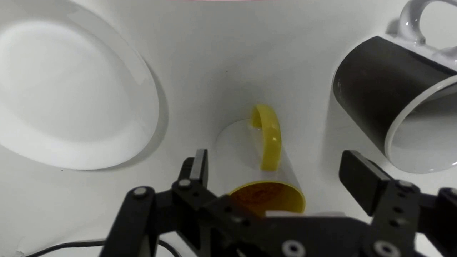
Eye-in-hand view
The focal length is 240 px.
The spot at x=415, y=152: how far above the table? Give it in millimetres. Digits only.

85

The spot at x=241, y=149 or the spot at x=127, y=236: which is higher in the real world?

spot at x=127, y=236

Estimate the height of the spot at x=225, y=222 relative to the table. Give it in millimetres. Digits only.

190

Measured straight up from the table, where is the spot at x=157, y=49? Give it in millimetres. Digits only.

0

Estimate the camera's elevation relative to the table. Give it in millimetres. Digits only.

239

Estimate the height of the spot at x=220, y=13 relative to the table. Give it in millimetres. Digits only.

0

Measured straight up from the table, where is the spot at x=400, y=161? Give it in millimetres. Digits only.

97

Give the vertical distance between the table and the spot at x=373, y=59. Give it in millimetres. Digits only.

37

